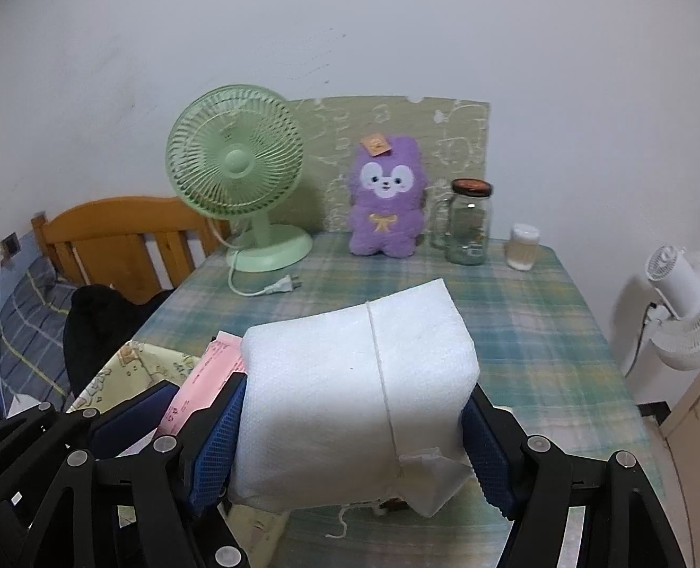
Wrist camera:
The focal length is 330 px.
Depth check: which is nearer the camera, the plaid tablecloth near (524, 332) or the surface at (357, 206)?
the plaid tablecloth near (524, 332)

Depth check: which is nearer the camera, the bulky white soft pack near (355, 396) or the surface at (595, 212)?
the bulky white soft pack near (355, 396)

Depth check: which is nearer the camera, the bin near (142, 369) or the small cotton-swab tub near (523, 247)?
the bin

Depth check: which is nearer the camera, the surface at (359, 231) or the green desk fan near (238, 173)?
the green desk fan near (238, 173)

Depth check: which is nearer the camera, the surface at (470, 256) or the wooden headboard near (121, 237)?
the surface at (470, 256)

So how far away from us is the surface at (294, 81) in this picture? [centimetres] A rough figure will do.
roughly 53 cm

